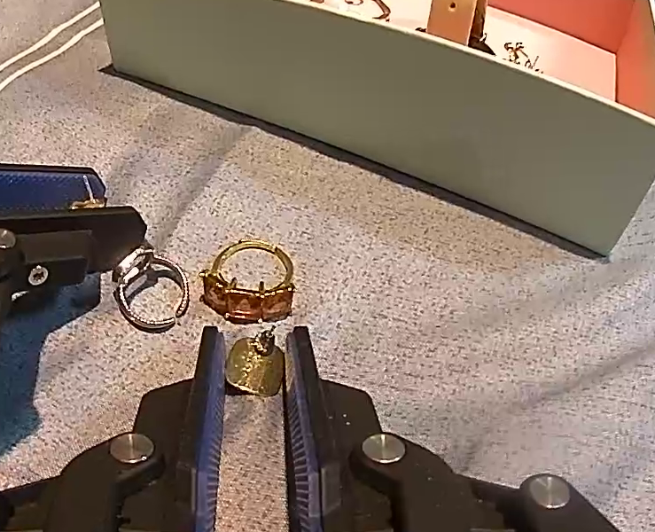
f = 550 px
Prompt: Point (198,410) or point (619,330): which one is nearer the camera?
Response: point (198,410)

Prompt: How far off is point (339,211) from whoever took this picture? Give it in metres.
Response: 0.157m

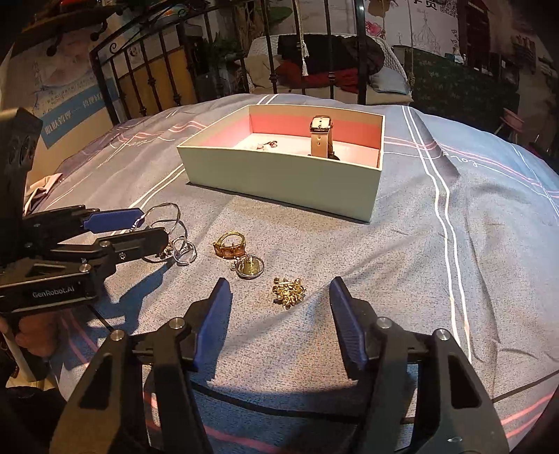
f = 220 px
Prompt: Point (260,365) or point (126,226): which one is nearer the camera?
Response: point (260,365)

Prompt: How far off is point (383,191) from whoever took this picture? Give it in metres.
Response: 0.185m

